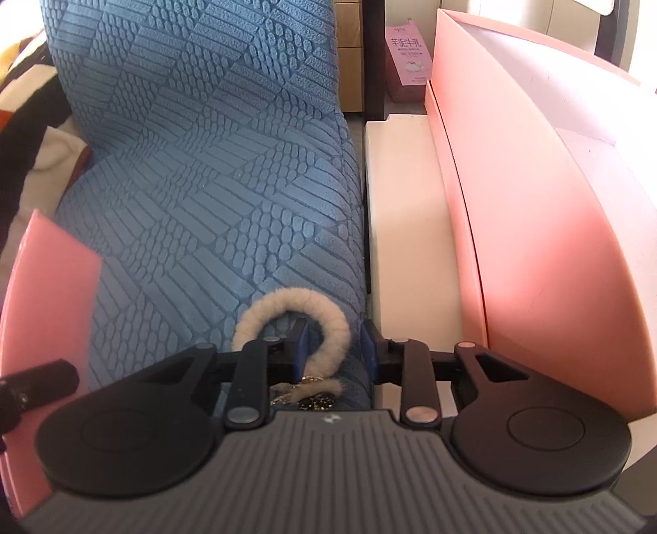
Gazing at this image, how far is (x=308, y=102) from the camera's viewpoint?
0.27 metres

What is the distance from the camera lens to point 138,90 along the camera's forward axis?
0.830ft

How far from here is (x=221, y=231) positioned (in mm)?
207

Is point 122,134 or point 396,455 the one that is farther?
point 122,134

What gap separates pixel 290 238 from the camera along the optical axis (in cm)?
19.6

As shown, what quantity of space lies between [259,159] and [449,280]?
18.4cm

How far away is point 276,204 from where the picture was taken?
21.4cm

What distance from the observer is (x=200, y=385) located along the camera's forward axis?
6.9 cm

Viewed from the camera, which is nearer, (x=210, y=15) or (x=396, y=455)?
(x=396, y=455)

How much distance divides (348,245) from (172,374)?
0.14m

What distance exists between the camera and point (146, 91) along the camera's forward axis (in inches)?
10.05

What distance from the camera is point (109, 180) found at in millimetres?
262

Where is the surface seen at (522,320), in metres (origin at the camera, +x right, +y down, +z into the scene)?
(0.079, 0.024, 0.106)

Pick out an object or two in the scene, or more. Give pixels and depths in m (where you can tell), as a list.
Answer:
- small pink carton (407, 58): 0.804 m
- fluffy cream ring (288, 304)
- white ledge (407, 226)
- large pink box (534, 247)

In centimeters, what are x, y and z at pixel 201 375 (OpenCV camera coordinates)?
(-3.4, 3.0, 7.1)

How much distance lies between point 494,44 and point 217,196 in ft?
1.02

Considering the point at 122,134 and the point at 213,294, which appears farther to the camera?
the point at 122,134

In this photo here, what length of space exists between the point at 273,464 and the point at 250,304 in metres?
0.13
